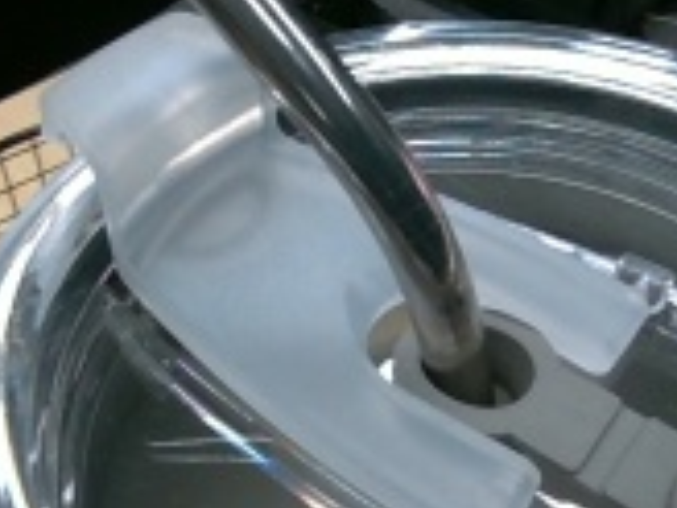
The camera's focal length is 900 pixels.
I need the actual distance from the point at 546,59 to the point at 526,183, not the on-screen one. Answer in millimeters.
Straight line: 15 mm.
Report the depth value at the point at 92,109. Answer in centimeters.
8.1 cm.
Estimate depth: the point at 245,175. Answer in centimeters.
8.5 cm from the camera.
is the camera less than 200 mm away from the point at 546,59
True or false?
True
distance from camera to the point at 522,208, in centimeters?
I'd estimate 11.1 cm.
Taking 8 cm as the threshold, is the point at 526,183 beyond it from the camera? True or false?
True
